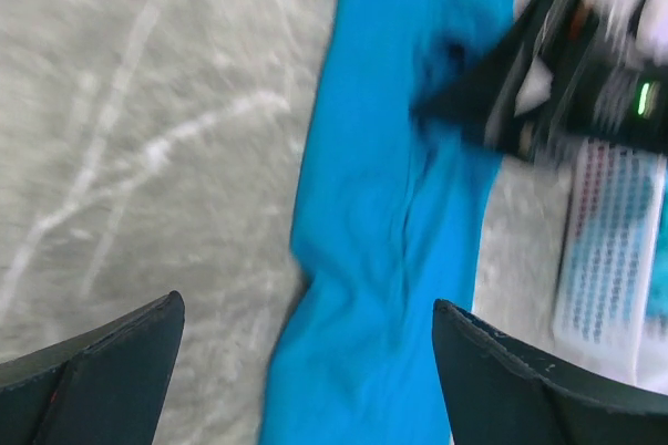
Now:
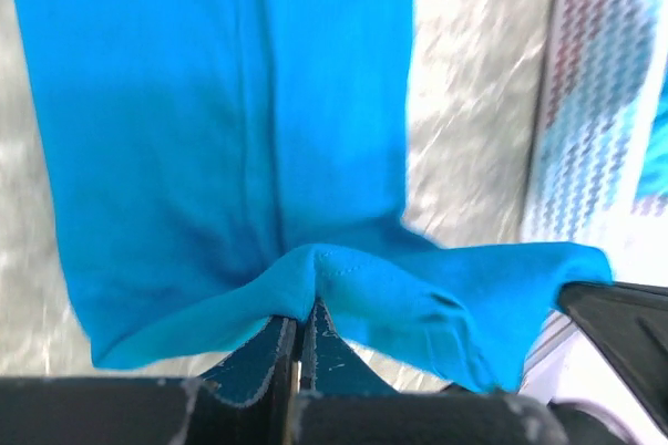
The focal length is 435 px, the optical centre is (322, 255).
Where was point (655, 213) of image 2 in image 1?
[658, 336]
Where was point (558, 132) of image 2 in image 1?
[584, 246]
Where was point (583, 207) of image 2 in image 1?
[607, 302]
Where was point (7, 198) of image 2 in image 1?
[286, 176]
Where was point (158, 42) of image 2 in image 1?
[376, 115]
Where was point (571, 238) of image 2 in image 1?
[597, 328]
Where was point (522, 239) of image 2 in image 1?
[553, 332]
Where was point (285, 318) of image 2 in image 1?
on the gripper
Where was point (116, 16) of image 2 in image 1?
[362, 95]
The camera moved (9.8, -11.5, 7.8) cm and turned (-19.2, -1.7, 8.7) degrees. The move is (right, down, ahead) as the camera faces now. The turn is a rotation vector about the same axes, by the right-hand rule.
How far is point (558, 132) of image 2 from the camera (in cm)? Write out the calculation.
Same point in image 1: (584, 246)
Lens distortion: small
With the camera's turn undone = (584, 246) rotated by (19.2, 1.7, -8.7) degrees = (608, 46)
Disparity in y = 46 - 132 = -86 px
Pixels from centre = 46 - 255 = -209 px
Depth = (focal length * move down - pixels from centre * move ahead) / disparity = (435 * (-11.5) - (-209) * 7.8) / (-86) = (-5002.5 - (-1630.2)) / (-86) = -3372.3 / (-86) = 39.2 cm
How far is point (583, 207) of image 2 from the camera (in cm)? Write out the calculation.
Same point in image 1: (607, 302)
Lens distortion: small
With the camera's turn undone = (607, 302) rotated by (19.2, 1.7, -8.7) degrees = (630, 106)
Disparity in y = 106 - 207 = -101 px
Pixels from centre = 106 - 255 = -149 px
Depth = (focal length * move down - pixels from centre * move ahead) / disparity = (435 * (-11.5) - (-149) * 7.8) / (-101) = (-5002.5 - (-1162.2)) / (-101) = -3840.3 / (-101) = 38.0 cm
